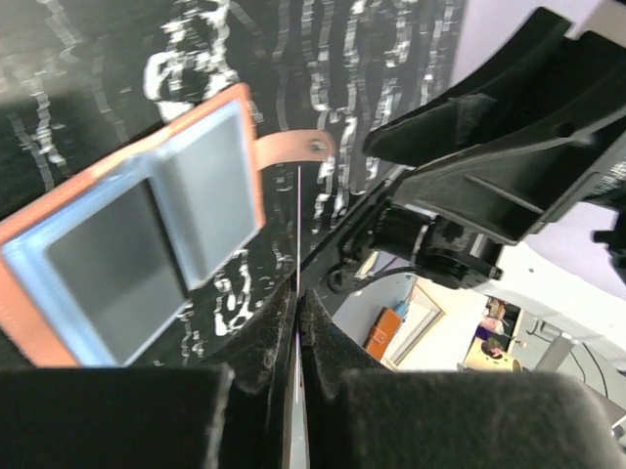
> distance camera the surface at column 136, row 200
0.186 m
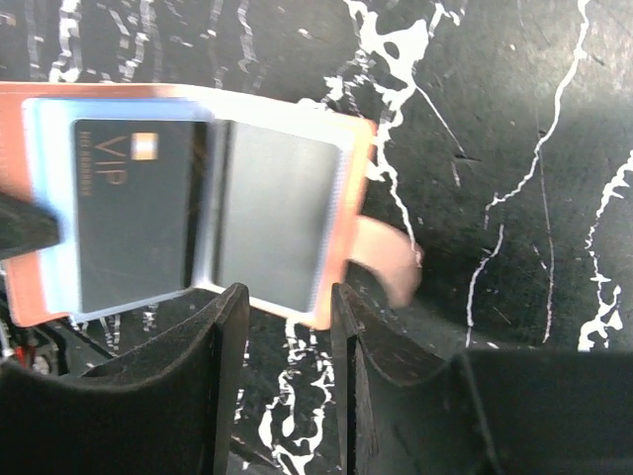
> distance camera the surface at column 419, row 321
0.190 m
